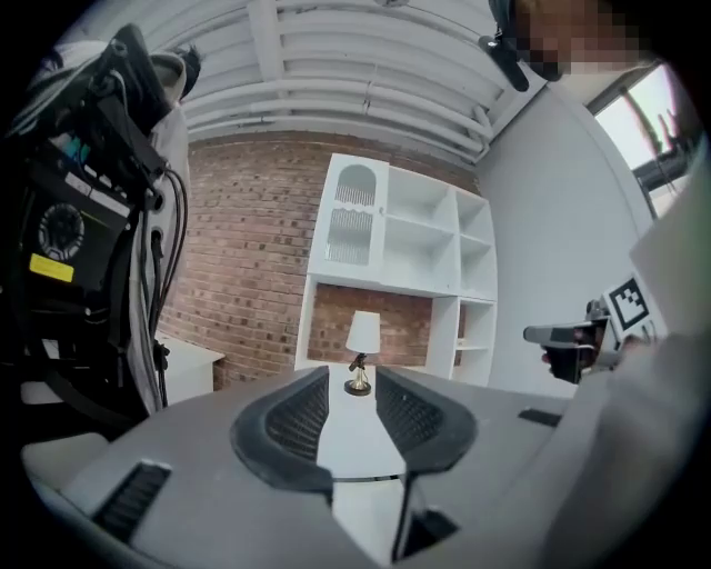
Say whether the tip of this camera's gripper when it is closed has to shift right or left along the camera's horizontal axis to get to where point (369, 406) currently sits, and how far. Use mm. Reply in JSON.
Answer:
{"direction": "right", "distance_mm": 50}

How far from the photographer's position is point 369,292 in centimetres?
101.7

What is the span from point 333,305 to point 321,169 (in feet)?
3.27

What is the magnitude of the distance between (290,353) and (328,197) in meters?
0.88

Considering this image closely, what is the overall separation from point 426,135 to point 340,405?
76.31 inches

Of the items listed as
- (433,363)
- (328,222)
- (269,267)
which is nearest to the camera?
(328,222)

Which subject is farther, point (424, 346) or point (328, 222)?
point (424, 346)

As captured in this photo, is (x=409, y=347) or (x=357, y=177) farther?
(x=409, y=347)

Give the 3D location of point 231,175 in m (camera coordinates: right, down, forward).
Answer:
(-0.973, -0.862, 1.010)

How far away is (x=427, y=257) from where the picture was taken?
102.7 centimetres

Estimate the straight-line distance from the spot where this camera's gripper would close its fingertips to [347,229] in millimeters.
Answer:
667

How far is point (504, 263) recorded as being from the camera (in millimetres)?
1045

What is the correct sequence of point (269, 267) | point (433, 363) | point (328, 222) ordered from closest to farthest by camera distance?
point (328, 222), point (433, 363), point (269, 267)

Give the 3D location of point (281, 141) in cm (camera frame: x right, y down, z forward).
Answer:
(-62.4, -121.1, 110.7)

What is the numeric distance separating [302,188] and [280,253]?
502 millimetres

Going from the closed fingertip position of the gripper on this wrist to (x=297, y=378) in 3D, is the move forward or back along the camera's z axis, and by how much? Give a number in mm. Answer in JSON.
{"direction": "back", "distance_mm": 20}

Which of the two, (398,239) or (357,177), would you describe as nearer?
(357,177)

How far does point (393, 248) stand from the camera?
39.48 inches

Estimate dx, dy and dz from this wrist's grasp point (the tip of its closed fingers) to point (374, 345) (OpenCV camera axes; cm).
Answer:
(7.8, 21.4, 59.9)

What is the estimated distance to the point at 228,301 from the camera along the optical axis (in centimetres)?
90.4

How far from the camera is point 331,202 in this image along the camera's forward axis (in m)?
0.71

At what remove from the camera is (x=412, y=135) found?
1079 mm

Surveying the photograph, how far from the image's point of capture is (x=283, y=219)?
39.93 inches

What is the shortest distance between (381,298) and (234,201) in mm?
1233

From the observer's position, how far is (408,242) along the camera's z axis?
1003mm

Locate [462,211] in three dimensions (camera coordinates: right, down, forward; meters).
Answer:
(0.758, -0.512, 1.016)

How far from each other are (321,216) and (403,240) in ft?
1.73
